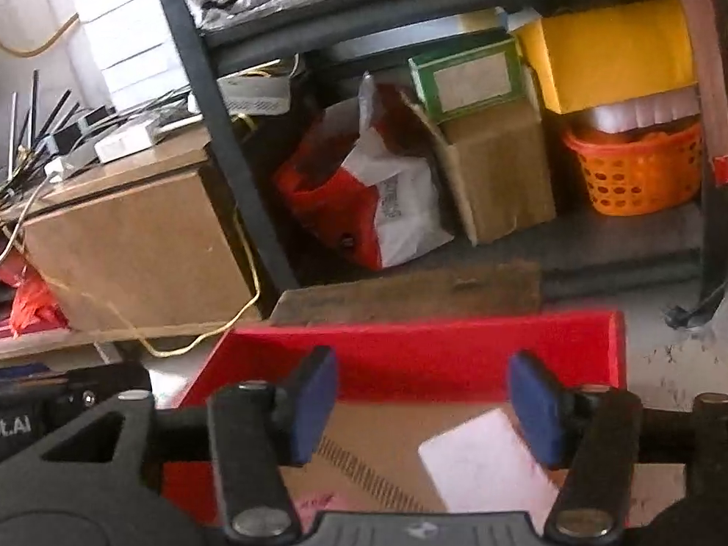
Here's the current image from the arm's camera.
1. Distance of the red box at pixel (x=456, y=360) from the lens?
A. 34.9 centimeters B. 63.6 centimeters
A
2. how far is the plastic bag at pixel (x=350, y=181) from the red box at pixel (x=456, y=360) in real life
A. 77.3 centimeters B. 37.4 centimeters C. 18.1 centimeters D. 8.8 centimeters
B
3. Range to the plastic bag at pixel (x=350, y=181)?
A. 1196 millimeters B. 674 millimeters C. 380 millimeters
B
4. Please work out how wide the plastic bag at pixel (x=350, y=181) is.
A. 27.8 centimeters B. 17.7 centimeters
B
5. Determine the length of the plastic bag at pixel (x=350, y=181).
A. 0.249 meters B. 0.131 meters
A
